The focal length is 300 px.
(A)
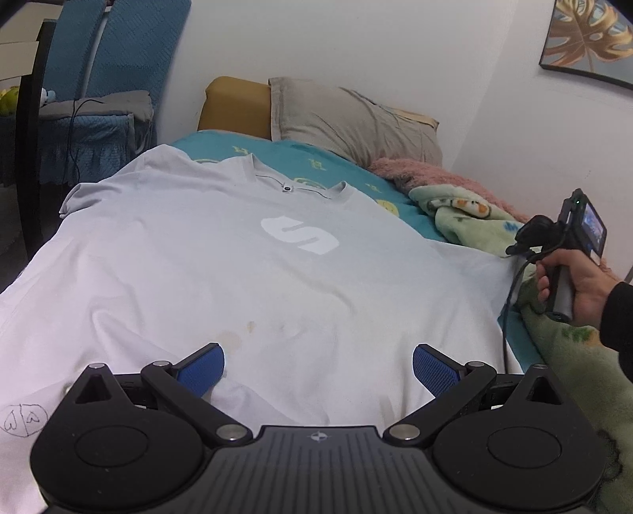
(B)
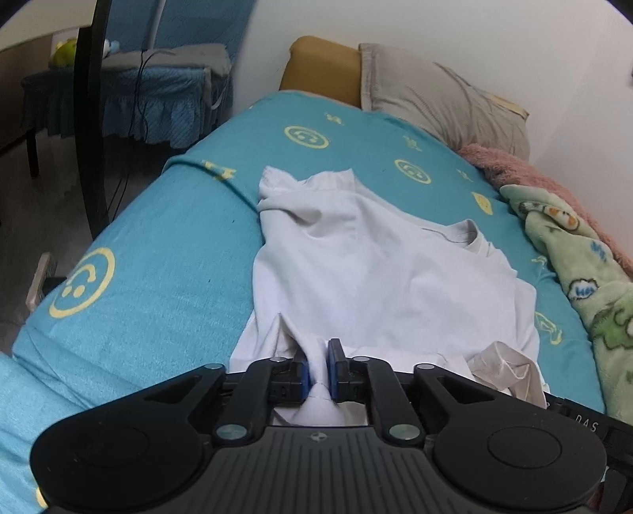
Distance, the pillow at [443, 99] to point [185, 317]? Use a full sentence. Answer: A string stretched from the pillow at [443, 99] to point [185, 317] would measure 91.0 centimeters.
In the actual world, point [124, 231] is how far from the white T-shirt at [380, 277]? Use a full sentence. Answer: The estimated distance from the white T-shirt at [380, 277] to point [124, 231] is 22.4 centimeters.
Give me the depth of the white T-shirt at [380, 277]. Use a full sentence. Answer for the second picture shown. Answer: From where the picture was taken, the white T-shirt at [380, 277] is about 20.4 centimeters away.
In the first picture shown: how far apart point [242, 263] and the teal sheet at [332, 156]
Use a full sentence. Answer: The straight-line distance between point [242, 263] and the teal sheet at [332, 156] is 65.1 centimeters.
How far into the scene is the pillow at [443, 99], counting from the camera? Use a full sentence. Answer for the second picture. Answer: Seen from the camera, the pillow at [443, 99] lies at a depth of 72.1 centimeters.
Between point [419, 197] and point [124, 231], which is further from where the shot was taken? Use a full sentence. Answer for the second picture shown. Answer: From the camera's viewpoint, the farther of point [124, 231] and point [419, 197] is point [419, 197].
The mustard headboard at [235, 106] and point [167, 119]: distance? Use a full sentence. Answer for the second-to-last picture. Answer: The mustard headboard at [235, 106] and point [167, 119] sit about 35.2 centimeters from each other.
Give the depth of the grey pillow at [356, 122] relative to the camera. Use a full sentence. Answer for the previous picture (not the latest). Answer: Along the camera's viewing axis, the grey pillow at [356, 122] is 87.7 centimeters out.
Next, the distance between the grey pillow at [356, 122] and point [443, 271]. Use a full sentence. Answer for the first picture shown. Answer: The real-world distance between the grey pillow at [356, 122] and point [443, 271] is approximately 68.6 centimeters.
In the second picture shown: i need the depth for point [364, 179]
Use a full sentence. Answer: The distance from the camera to point [364, 179] is 40.7 centimeters.
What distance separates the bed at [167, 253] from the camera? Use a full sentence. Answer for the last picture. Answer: Along the camera's viewing axis, the bed at [167, 253] is 21.0 centimeters out.
